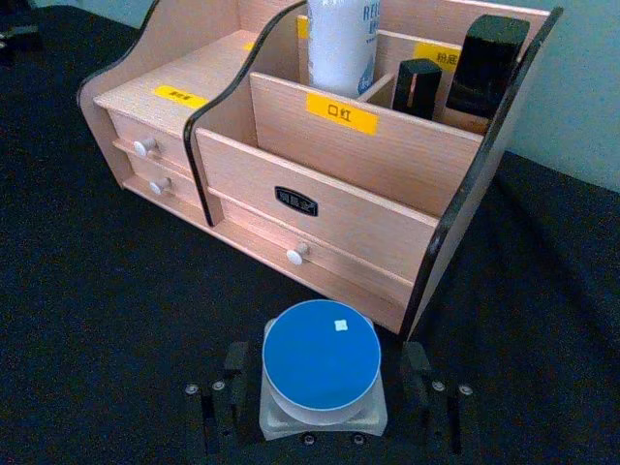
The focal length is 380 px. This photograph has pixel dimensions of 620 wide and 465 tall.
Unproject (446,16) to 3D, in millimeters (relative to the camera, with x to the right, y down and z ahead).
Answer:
(99, -154, 270)

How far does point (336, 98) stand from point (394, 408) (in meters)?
0.185

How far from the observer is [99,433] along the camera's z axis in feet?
0.668

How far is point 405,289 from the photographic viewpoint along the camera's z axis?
0.724 feet

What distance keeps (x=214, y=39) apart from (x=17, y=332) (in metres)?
0.292

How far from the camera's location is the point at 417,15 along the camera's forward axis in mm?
281

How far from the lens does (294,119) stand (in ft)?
0.861

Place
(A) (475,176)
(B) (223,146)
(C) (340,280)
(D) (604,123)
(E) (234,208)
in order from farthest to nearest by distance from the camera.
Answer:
(D) (604,123) → (E) (234,208) → (C) (340,280) → (B) (223,146) → (A) (475,176)

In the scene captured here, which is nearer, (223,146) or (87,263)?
(223,146)

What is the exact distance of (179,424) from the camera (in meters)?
0.206

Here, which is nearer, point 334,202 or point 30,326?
point 334,202

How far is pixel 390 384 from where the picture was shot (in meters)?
0.222

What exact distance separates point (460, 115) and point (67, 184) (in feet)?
1.110

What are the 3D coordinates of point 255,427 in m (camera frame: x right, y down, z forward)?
(-0.028, 0.105, 0.204)

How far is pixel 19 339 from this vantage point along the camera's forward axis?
24.3 cm

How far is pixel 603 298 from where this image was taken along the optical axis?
0.798 feet

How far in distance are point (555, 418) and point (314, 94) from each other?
227mm

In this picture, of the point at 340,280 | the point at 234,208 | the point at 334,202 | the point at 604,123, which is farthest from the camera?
the point at 604,123

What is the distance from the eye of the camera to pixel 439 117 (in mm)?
251

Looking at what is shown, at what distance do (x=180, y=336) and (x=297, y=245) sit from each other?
0.095 m

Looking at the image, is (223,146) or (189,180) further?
(189,180)

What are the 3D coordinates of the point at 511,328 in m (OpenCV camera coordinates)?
(0.126, 0.060, 0.235)

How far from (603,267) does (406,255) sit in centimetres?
16.5
